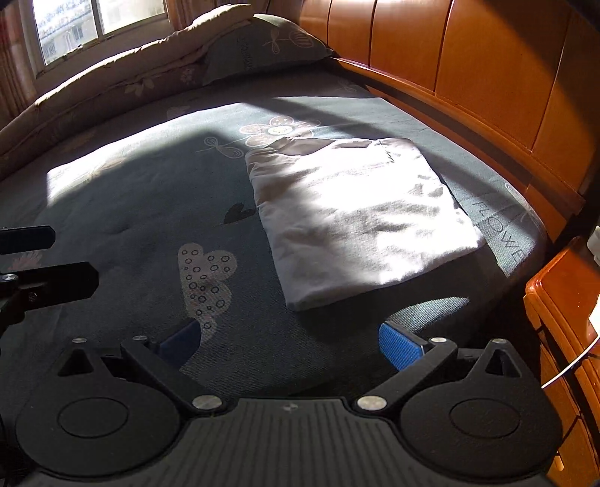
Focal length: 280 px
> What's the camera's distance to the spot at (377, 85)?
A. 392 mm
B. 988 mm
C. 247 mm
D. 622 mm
D.
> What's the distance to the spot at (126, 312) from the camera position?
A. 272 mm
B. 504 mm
A.
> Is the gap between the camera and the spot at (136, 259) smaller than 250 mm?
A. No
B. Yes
A.
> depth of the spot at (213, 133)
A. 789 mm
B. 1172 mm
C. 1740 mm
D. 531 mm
D.
